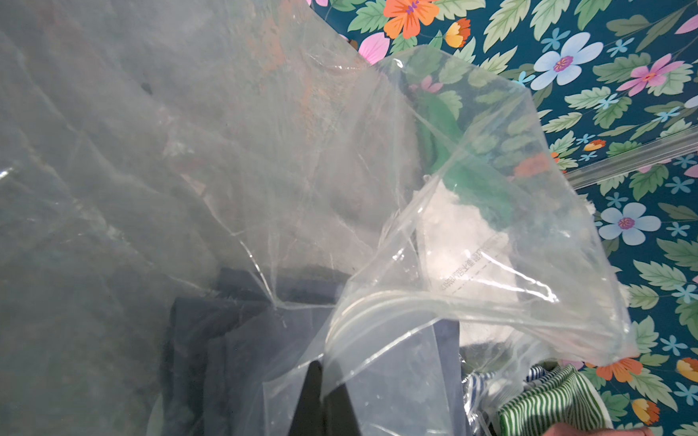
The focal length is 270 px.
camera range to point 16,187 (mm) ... 107
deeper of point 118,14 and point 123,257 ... point 118,14
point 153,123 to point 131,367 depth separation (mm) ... 38
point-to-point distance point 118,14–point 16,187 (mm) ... 122
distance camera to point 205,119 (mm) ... 180
